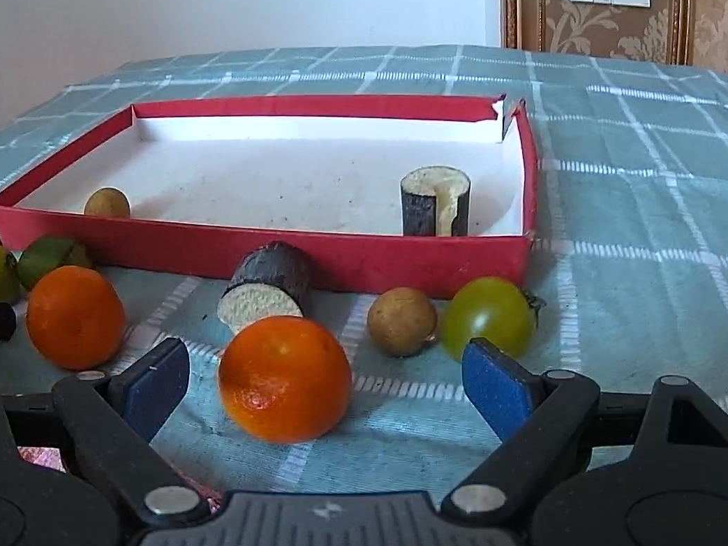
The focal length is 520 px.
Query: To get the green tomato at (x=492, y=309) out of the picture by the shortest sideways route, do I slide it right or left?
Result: right
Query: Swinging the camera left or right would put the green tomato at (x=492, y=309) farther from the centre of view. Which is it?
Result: left
